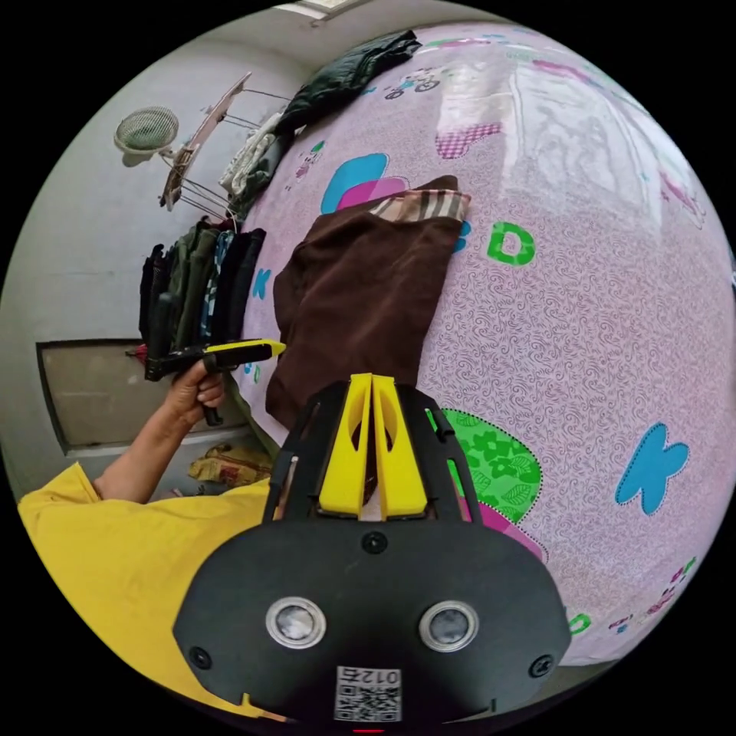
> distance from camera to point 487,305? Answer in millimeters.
172
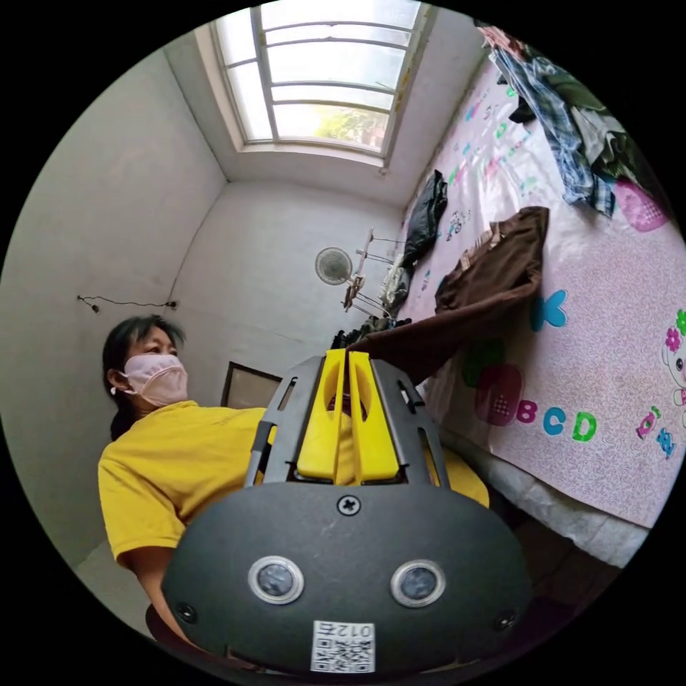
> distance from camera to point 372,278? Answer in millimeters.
2194
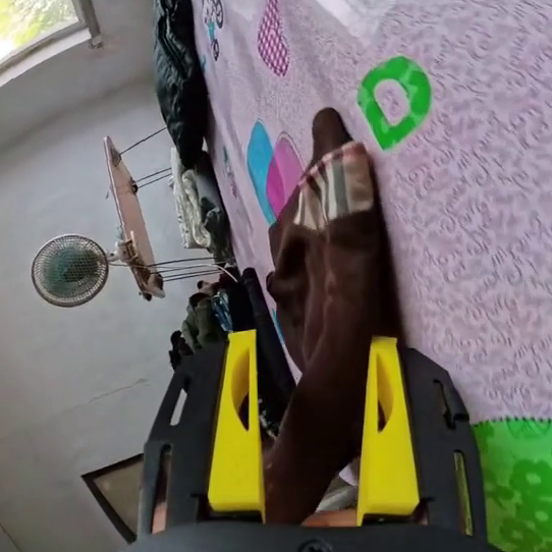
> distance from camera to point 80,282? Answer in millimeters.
888
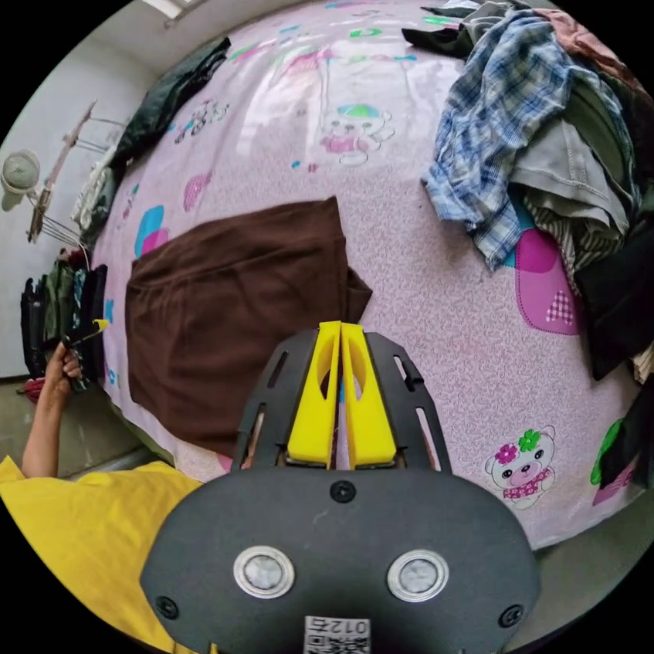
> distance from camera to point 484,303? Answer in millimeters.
214
